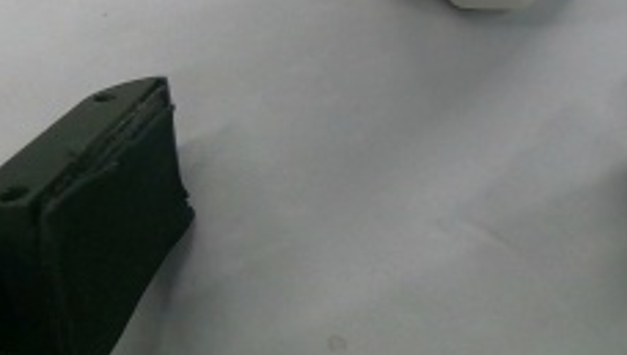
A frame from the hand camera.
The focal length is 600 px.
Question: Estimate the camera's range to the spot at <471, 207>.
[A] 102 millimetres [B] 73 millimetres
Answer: [A]

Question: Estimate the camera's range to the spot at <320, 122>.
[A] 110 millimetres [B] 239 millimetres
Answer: [A]

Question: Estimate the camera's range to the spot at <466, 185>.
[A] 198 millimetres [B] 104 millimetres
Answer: [B]

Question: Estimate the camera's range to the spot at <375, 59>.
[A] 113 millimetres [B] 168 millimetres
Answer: [A]

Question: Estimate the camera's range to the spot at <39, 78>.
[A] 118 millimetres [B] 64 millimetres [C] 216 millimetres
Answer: [A]

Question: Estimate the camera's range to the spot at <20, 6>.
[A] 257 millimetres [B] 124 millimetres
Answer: [B]

